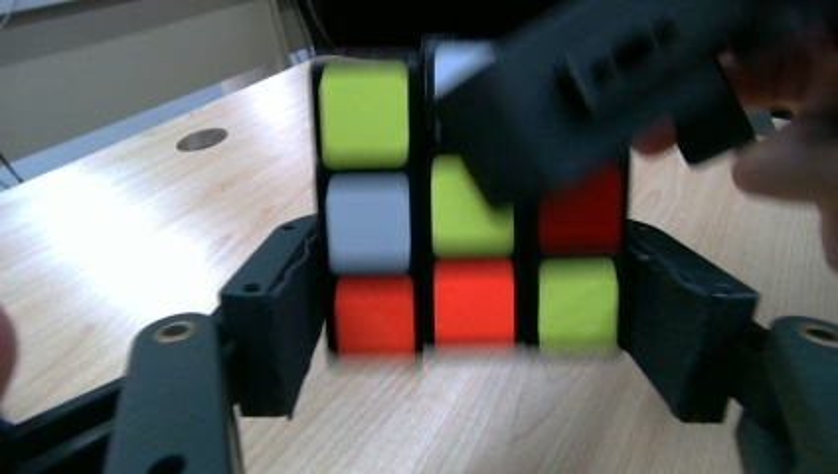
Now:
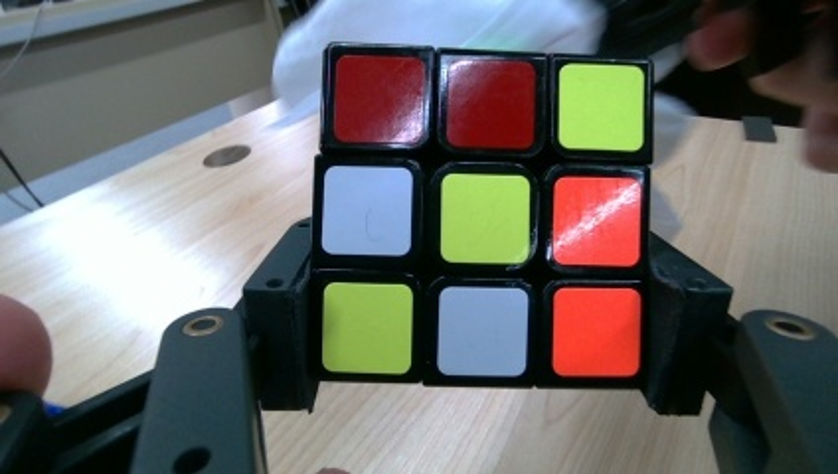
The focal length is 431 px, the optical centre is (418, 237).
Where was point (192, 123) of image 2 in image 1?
[182, 104]
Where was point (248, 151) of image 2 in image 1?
[224, 134]
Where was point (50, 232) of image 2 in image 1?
[9, 216]
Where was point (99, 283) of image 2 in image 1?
[55, 273]
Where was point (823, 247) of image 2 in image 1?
[819, 250]
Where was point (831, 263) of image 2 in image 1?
[826, 267]
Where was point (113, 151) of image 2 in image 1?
[100, 131]
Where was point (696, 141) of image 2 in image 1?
hidden
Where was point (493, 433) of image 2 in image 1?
[456, 447]
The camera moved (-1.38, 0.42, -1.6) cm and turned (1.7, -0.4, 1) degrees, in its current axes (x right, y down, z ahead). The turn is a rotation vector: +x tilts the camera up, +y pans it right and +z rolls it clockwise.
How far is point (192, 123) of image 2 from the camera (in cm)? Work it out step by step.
Same point in image 1: (182, 104)
Lens distortion: small
Without the rotation = (182, 104) rotated by (-1.7, 0.4, -1) degrees = (186, 122)
Disparity in x = 186 - 192 = -6 px, too small to triangulate
Estimated depth: about 157.0 cm
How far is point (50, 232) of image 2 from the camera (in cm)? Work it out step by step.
Same point in image 1: (9, 216)
Lens distortion: small
Without the rotation = (9, 216) rotated by (-1.7, 0.4, -1) degrees = (15, 236)
Disparity in x = 15 - 50 = -35 px
Pixels from centre = 15 - 418 = -403 px
Depth = (focal length * move right - pixels from centre * move ahead) / disparity = (431 * (-1.38) - (-403) * (-1.6)) / (-35) = (-594.78 - 644.8) / (-35) = -1239.58 / (-35) = 35.4 cm
